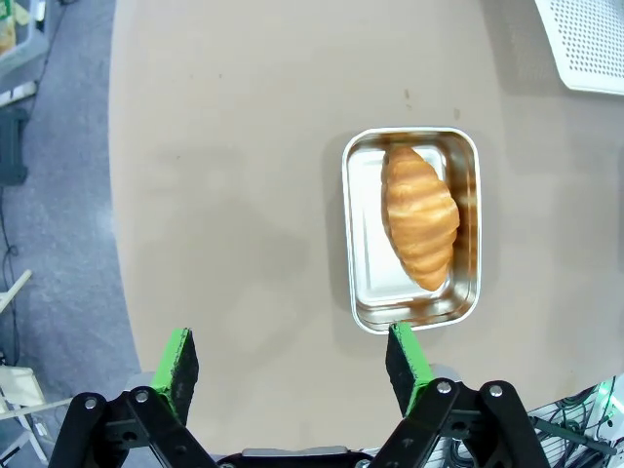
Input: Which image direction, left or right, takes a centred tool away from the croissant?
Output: Left
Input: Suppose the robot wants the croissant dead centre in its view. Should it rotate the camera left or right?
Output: Right
